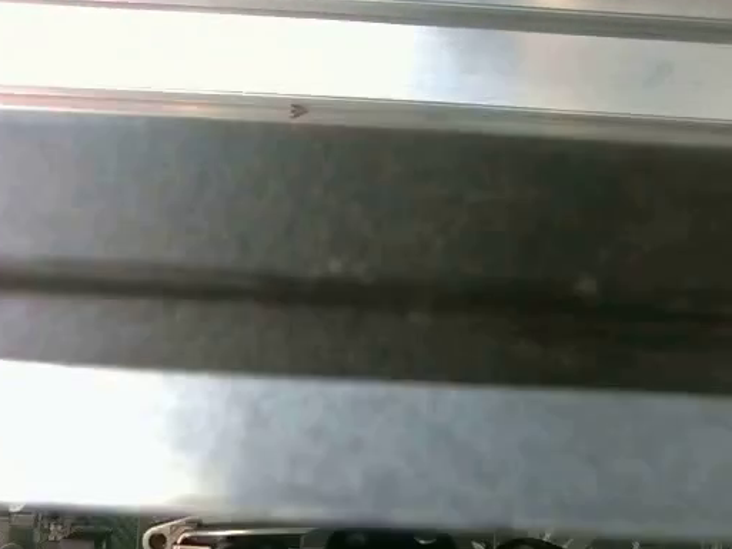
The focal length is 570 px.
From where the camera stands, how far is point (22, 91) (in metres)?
0.204

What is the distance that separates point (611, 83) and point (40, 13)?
0.217 meters

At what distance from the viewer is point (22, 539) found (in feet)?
0.533

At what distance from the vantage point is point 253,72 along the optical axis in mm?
211

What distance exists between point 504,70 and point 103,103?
5.90 inches

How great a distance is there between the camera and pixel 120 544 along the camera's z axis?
0.164 metres

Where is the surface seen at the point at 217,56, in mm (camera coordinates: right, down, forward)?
(-56, -82, 211)

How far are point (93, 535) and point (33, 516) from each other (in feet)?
0.065

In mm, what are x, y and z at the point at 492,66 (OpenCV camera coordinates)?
(48, -78, 216)

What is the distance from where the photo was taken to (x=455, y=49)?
0.708 ft

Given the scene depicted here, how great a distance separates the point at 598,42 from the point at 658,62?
2.4cm

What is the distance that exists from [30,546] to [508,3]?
247mm

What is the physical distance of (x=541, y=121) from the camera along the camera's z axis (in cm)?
21.5

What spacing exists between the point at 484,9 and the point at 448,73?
0.029m

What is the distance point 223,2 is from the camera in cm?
21.3

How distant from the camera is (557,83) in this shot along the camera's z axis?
0.707ft

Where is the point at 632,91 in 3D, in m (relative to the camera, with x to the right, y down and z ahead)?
(0.100, -0.068, 0.216)

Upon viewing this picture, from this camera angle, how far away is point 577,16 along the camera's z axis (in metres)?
0.219
